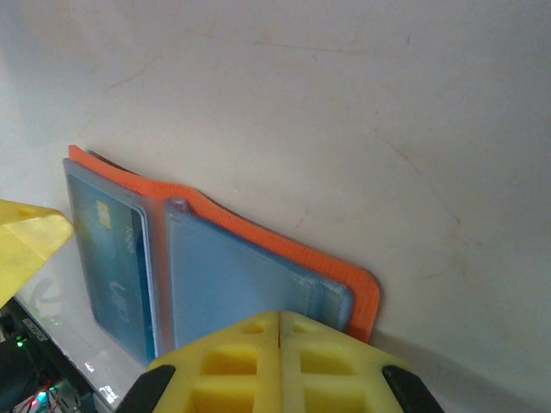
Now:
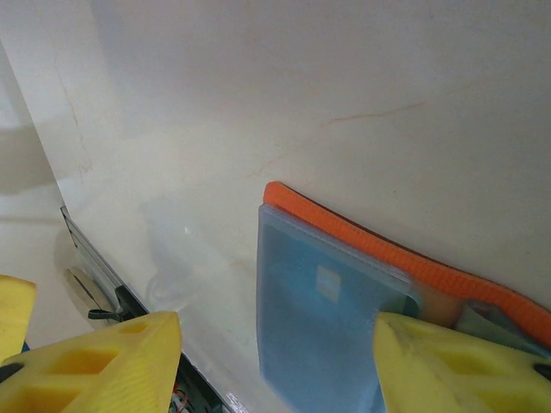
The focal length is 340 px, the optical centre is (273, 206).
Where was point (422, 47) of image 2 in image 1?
[137, 34]
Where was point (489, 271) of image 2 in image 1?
[189, 180]
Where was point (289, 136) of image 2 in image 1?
[92, 103]
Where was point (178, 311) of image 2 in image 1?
[49, 297]
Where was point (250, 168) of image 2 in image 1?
[76, 133]
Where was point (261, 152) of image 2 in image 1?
[79, 119]
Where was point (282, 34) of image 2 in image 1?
[78, 27]
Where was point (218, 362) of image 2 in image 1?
[82, 341]
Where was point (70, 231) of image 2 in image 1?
out of view
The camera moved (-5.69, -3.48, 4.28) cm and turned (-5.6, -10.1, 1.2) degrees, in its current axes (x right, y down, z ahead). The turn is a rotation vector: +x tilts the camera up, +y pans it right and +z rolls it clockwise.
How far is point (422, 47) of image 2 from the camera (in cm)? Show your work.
Match in image 1: (137, 34)
Lens distortion: small
With the camera's turn undone = (137, 34) rotated by (5.6, 10.1, -1.2) degrees = (193, 3)
Disparity in x = 193 - 422 = -229 px
Pixels from centre = 193 - 273 = -80 px
Depth = (focal length × move right - pixels from centre × move ahead) / disparity = (340 × (-5.69) - (-80) × 4.28) / (-229) = (-1934.6 - (-342.4)) / (-229) = -1592.2 / (-229) = 7.0 cm
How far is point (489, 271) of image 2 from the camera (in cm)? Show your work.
Match in image 1: (189, 180)
Lens distortion: small
With the camera's turn undone = (189, 180) rotated by (5.6, 10.1, -1.2) degrees = (249, 148)
Disparity in x = 249 - 489 = -240 px
Pixels from centre = 249 - 273 = -24 px
Depth = (focal length × move right - pixels from centre × move ahead) / disparity = (340 × (-5.69) - (-24) × 4.28) / (-240) = (-1934.6 - (-102.72)) / (-240) = -1831.88 / (-240) = 7.6 cm
